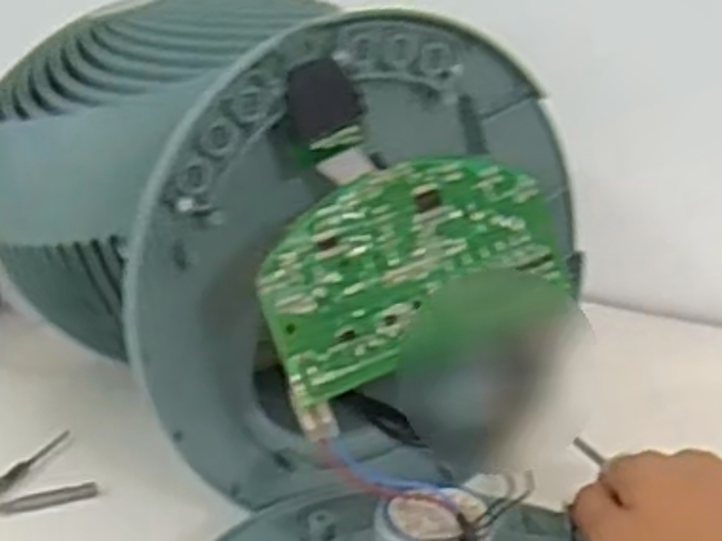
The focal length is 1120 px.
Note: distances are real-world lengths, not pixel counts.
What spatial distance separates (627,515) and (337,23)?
249 millimetres

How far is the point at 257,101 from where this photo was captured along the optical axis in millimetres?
484

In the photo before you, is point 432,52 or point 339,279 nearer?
point 339,279

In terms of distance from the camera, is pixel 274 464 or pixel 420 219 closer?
pixel 420 219

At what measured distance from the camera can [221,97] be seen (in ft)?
1.567

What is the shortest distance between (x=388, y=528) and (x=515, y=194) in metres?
0.156

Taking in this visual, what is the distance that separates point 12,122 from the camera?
0.593 metres

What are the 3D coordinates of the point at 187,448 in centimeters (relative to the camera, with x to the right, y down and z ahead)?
(-7.8, 8.0, 49.9)

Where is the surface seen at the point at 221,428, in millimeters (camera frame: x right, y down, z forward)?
(-65, 73, 519)

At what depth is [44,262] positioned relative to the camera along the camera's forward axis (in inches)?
24.66

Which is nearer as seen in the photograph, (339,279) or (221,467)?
(339,279)

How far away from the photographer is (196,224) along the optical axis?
48.7cm

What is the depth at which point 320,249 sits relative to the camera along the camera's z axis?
0.459 meters

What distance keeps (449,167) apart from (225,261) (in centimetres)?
11.0

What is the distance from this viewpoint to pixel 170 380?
490 mm

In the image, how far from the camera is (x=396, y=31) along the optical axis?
512 millimetres

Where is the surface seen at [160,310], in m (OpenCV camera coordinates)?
(-0.086, 0.017, 0.482)

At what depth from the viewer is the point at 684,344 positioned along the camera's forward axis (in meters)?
0.723

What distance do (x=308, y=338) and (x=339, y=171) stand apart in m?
0.094

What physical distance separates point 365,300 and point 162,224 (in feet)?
0.302
